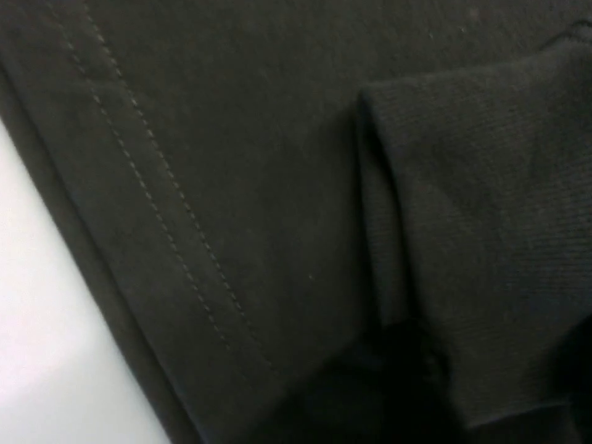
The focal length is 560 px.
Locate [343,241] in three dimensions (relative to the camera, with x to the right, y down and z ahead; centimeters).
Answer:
(1.0, 0.4, 11.9)

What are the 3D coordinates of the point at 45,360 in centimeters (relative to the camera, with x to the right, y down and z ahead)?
(-5.4, 3.0, 12.1)

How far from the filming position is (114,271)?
0.391ft

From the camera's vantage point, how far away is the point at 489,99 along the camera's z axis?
0.109 m

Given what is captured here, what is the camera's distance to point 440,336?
113 mm

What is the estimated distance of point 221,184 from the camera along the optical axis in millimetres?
119

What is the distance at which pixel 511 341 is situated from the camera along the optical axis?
0.113 meters

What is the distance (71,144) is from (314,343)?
6.7cm

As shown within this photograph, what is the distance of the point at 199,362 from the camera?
122mm

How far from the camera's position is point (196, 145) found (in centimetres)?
11.9

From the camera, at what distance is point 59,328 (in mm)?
121

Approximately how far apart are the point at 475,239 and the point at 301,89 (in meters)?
0.047

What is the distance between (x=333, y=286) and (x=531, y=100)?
54 mm

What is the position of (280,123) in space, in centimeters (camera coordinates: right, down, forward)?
(-0.3, -2.1, 11.7)

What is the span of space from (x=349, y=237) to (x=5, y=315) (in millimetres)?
76

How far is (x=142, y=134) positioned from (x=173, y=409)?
60 mm

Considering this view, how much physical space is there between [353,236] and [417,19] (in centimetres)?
4.7

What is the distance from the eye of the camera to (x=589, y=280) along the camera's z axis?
0.348 ft
